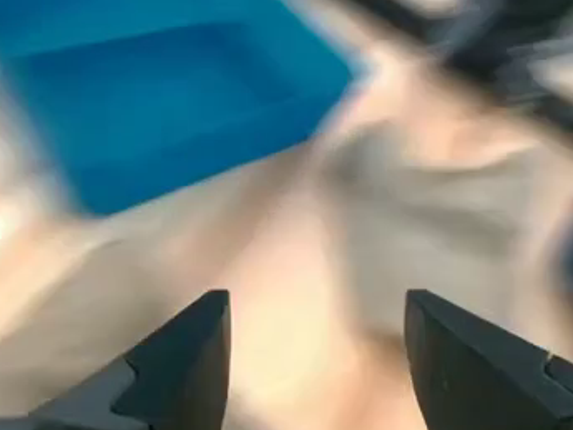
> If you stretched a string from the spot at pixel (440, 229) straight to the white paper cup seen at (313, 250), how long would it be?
This photo doesn't show any white paper cup.
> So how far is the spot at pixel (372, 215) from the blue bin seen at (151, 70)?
Roughly 22.2 cm.
